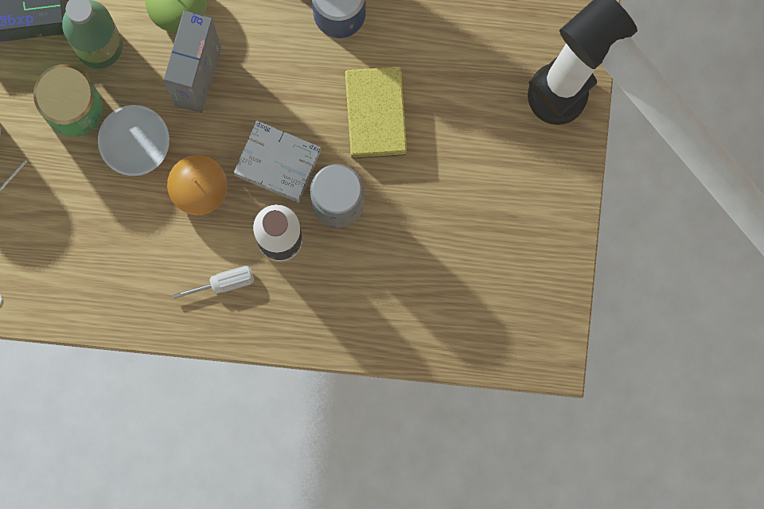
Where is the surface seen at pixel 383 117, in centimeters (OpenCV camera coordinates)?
(0.2, -17.1, 324.3)

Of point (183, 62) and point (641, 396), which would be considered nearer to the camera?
point (183, 62)

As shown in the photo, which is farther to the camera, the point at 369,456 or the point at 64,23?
the point at 369,456

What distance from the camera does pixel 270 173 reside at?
3.24m

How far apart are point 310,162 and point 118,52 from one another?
279 millimetres

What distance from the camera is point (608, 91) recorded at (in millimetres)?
3281

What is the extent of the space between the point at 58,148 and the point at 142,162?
10.8 cm

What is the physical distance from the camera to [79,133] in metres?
3.25

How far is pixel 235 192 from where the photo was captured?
326.5 cm

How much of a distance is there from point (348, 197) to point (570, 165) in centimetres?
31.2

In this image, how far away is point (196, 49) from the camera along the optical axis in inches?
121.67

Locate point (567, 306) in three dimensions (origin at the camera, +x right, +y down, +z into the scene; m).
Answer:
(0.232, 0.065, 3.253)

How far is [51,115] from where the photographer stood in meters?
3.16

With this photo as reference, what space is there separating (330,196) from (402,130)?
6.45 inches

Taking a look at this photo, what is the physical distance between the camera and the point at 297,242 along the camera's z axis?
3.17 meters

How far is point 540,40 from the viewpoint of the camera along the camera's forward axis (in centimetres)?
328.8
